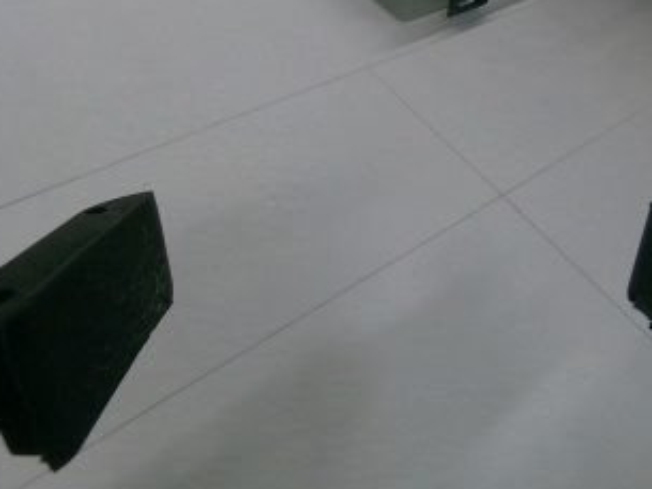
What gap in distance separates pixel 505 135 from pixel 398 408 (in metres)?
0.13

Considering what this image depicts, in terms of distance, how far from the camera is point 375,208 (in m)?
0.18

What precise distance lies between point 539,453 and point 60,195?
18.3cm

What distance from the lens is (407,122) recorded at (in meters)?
0.20

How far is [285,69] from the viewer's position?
221 millimetres

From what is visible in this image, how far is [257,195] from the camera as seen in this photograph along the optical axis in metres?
0.18

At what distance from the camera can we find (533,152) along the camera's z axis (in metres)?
0.20

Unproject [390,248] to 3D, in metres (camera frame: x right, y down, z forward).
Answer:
(0.024, 0.002, 0.168)

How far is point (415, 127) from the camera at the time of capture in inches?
7.97

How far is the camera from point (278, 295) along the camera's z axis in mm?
157

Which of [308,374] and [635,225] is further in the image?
[635,225]

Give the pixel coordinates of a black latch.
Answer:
(462, 1)

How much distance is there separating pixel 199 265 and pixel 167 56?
0.379 feet

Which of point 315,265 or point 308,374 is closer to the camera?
point 308,374

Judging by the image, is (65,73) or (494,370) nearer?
(494,370)

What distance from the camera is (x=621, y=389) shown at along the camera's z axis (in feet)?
0.46

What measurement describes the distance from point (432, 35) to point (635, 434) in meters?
0.20

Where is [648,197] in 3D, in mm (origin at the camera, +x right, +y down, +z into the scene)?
(137, -20, 184)
